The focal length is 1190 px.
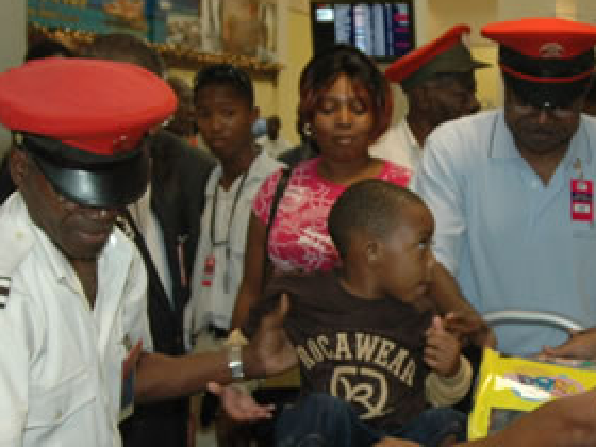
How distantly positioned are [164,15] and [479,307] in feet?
35.5

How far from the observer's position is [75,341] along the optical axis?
225cm

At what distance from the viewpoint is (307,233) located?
3824 millimetres

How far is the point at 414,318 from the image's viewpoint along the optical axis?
2864mm

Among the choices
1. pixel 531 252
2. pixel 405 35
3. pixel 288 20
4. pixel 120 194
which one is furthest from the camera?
pixel 288 20

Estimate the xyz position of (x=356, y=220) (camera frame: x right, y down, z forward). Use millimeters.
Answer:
(143, -8, 2912)

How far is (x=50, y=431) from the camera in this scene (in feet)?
7.27

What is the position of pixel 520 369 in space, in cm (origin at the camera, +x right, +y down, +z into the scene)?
(42, 28, 224)

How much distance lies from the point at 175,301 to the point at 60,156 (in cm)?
191

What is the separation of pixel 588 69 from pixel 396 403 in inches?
44.9

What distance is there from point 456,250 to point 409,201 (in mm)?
599

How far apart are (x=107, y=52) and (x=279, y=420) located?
1.80 meters

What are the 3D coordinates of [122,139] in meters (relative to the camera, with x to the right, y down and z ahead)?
(-0.31, -0.15, 2.13)

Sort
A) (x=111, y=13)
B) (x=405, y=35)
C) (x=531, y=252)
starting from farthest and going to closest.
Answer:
(x=111, y=13), (x=405, y=35), (x=531, y=252)

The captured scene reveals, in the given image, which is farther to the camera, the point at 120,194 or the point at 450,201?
the point at 450,201

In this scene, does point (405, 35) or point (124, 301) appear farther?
point (405, 35)

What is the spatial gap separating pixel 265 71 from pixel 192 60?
2050mm

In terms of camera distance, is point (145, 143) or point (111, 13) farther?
point (111, 13)

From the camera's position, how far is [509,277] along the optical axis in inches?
134

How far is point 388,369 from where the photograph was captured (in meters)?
2.77

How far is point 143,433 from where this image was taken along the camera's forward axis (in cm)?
328

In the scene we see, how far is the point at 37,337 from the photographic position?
7.11 ft

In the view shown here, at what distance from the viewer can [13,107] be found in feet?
6.96
